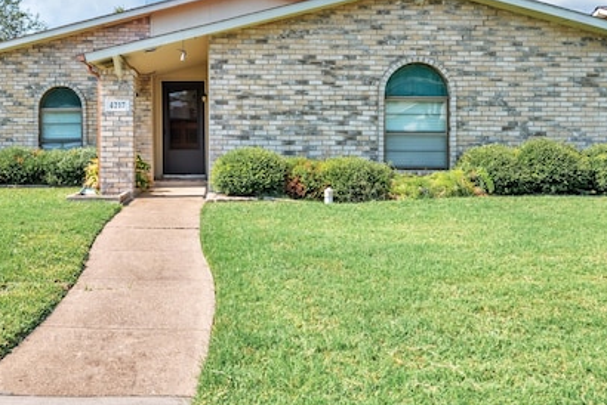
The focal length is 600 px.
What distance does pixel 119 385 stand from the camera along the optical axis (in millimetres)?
3618

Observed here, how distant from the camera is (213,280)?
232 inches

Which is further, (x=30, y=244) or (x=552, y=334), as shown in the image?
(x=30, y=244)

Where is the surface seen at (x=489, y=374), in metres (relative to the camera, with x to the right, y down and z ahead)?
(1.08, 1.01, 3.65)

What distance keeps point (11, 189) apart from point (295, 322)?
10610 millimetres

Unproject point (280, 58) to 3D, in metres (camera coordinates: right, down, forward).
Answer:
(-0.49, -3.02, 12.52)

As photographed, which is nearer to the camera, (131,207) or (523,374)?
(523,374)

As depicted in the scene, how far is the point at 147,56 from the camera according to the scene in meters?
12.1

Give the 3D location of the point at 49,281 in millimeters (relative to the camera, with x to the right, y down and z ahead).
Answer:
(-2389, 746, 5490)

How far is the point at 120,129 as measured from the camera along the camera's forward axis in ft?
36.1

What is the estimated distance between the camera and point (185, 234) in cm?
820

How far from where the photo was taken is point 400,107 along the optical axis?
13.1m

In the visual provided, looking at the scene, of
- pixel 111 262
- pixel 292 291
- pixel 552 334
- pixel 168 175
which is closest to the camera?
pixel 552 334

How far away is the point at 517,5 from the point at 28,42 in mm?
11661

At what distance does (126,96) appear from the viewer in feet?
36.2

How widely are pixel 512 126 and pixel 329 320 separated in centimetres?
1006

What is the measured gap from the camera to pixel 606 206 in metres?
10.2

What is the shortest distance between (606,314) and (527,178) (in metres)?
7.29

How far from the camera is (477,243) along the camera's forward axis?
7240 mm

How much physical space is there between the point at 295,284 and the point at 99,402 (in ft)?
7.84

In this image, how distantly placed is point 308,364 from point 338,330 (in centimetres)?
63

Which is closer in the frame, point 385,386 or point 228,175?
point 385,386

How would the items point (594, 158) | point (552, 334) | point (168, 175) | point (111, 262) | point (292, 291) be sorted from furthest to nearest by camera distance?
point (168, 175) → point (594, 158) → point (111, 262) → point (292, 291) → point (552, 334)
